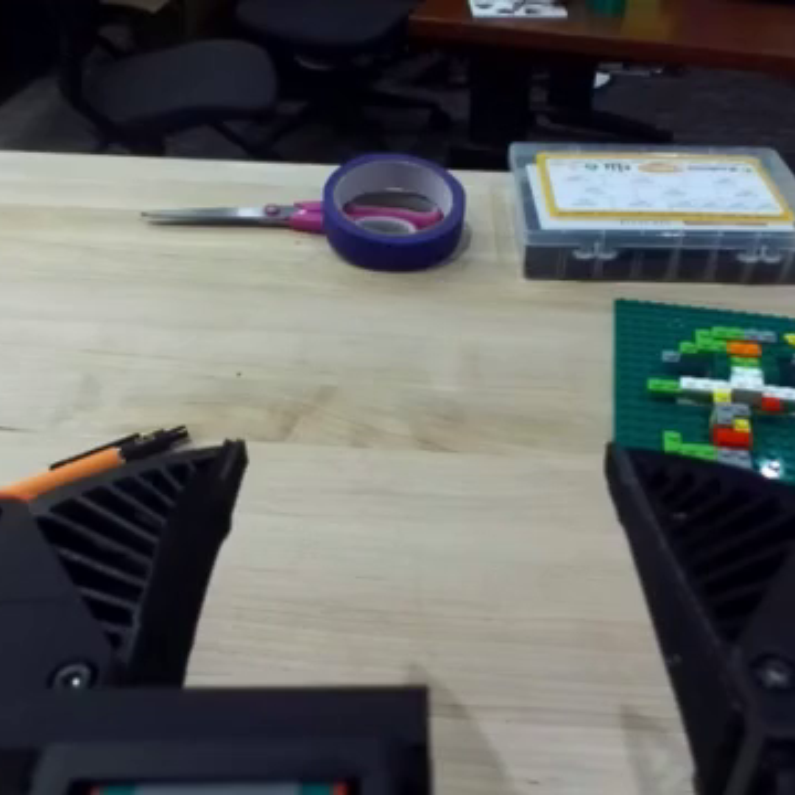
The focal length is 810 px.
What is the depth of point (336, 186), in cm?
54.6
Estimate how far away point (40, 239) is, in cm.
55.0
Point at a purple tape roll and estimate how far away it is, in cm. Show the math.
Pixel: (376, 250)
Endpoints: (325, 213), (464, 213)
Span in the image = 464 − 325 = 139 px
True span ≈ 9.1 cm
Distance from the camera = focal length × true span / span in the image = 810 × 9.1 / 139 = 53.0 cm
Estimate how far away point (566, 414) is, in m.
0.42
